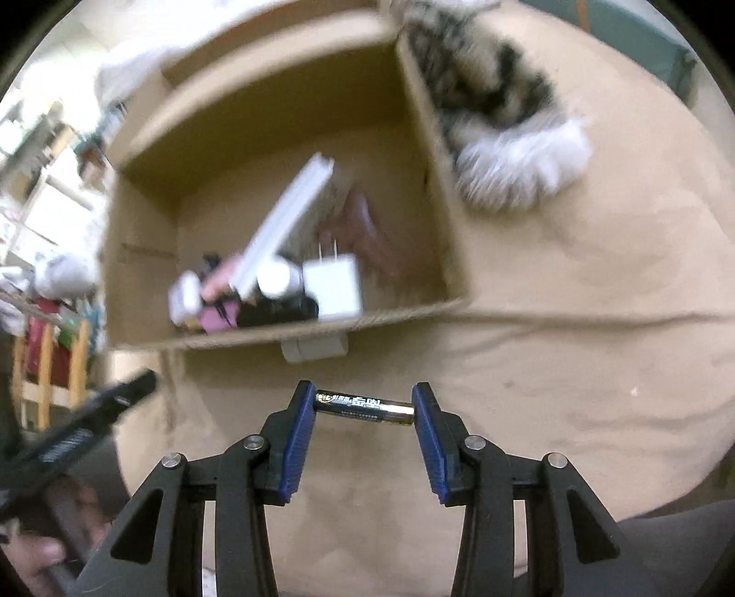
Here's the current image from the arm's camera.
Distance (the surface at <378, 540>, the battery at <364, 408>) - 13cm
camera-to-battery at <364, 408> distance - 11cm
line length the surface at <198, 302> to the surface at <243, 435> - 13cm
greater camera distance (the surface at <378, 540>, the surface at <190, 324>) - the surface at <190, 324>
farther from lens, the surface at <179, 202> or the surface at <403, 511> - the surface at <179, 202>
the surface at <243, 435> camera distance - 21cm
